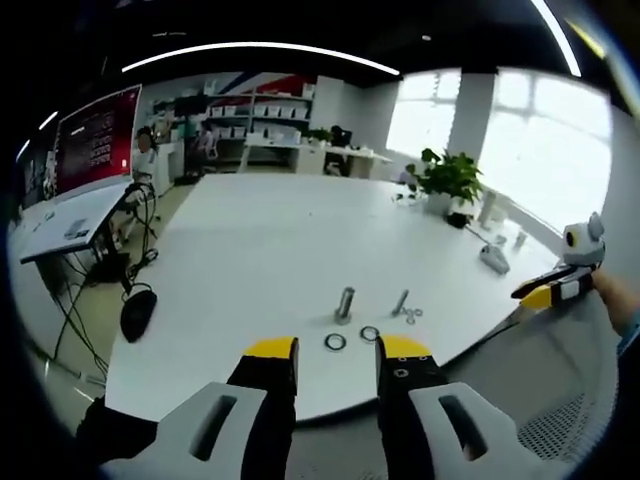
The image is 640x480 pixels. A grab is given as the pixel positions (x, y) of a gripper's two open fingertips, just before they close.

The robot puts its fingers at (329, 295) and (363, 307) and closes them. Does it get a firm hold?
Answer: Yes

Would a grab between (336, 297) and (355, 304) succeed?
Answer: Yes

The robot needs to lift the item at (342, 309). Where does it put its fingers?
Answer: [[334, 300], [356, 306]]

